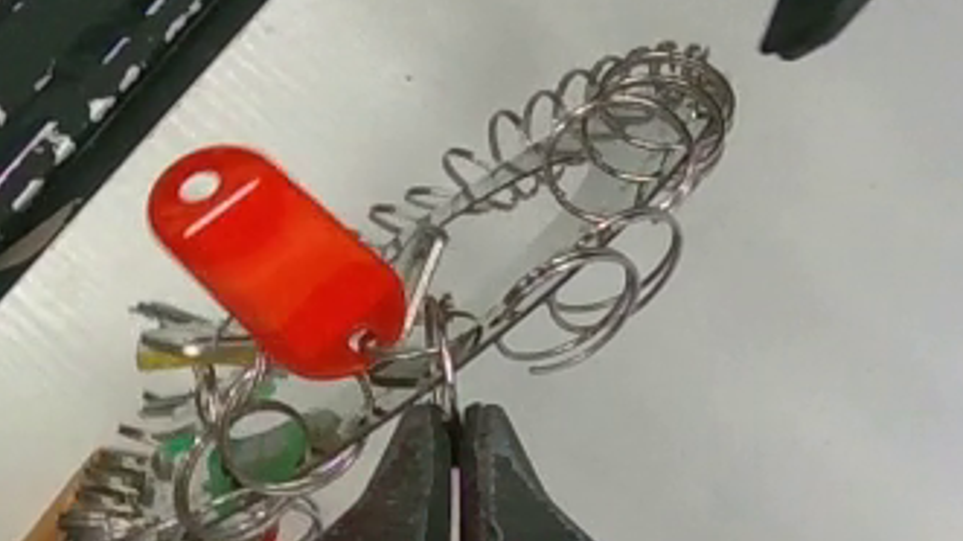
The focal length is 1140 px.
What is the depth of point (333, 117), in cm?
35.7
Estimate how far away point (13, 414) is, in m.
0.346
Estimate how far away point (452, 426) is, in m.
0.133
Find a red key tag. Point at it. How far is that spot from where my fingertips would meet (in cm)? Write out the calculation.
Where the fingertips would meet: pixel (460, 426), depth ≈ 14.9 cm
Red key tag: pixel (289, 271), depth ≈ 16.5 cm
Forward = object depth − fingertip depth = 16.5 − 14.9 = 1.6 cm
Right of the fingertips ≈ -2.5 cm
Down from the fingertips ≈ -2.1 cm
Distance = √(forward² + right² + down²) = √(1.6² + (-2.5)² + (-2.1)²) = 3.6 cm
